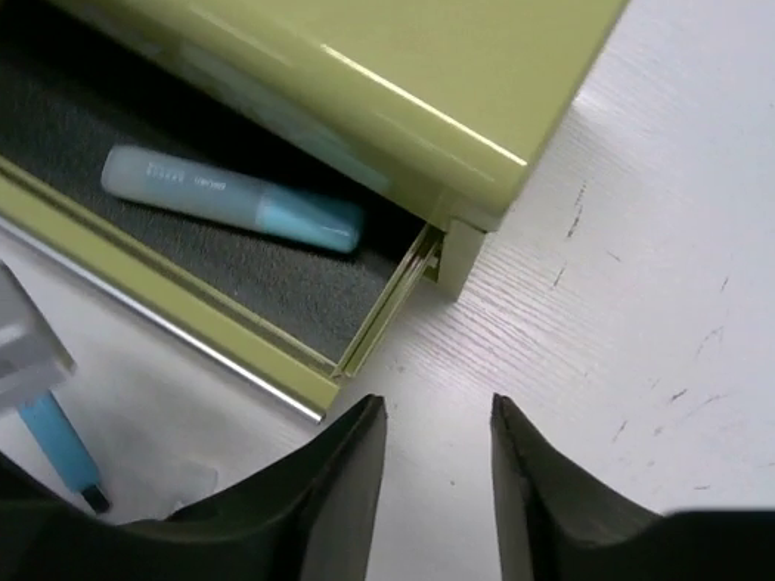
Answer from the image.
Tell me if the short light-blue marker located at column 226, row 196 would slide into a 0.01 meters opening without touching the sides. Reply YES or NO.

NO

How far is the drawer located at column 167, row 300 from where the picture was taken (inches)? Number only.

8.4

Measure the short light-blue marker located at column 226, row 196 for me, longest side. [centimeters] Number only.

12.0

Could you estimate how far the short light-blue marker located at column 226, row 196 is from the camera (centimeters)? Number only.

25.6

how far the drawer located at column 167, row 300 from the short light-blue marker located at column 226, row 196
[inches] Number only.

2.6

